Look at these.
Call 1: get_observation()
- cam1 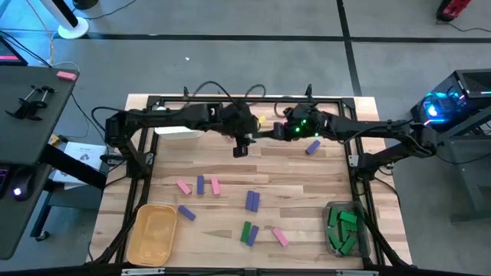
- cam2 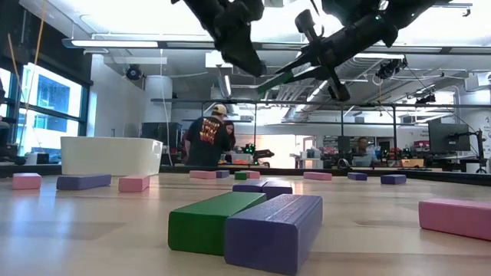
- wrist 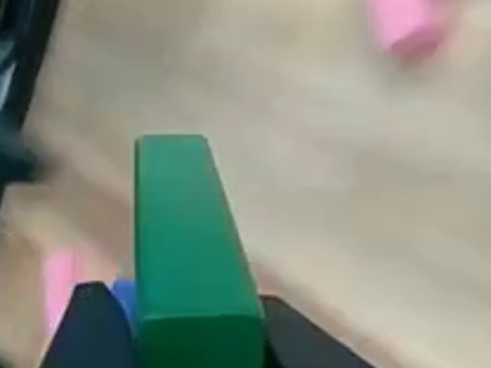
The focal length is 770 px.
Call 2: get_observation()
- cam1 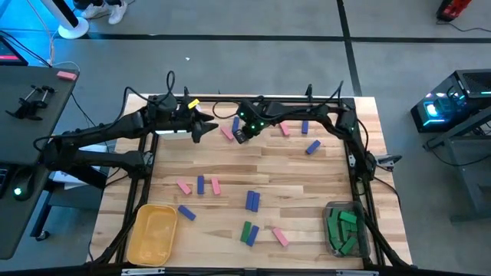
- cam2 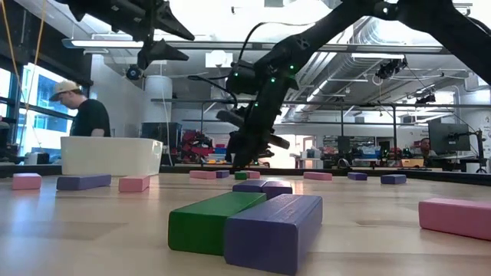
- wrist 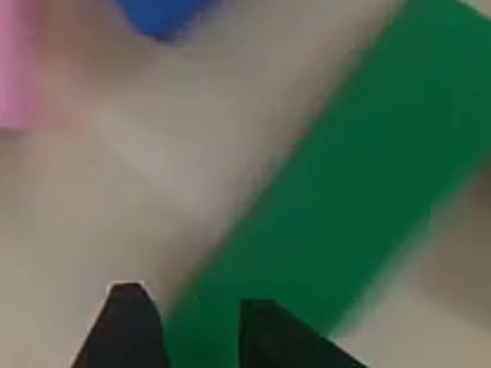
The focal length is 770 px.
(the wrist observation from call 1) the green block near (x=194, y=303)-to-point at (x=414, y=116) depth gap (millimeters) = 238
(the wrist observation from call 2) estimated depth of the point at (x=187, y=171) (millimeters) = 134
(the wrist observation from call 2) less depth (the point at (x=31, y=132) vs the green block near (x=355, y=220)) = green block near (x=355, y=220)
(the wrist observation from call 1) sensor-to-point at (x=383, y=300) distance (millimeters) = 326
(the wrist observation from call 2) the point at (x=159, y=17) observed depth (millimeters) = 121
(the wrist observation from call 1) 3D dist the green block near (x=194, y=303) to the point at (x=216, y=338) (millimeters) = 5
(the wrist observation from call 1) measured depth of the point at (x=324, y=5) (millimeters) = 375
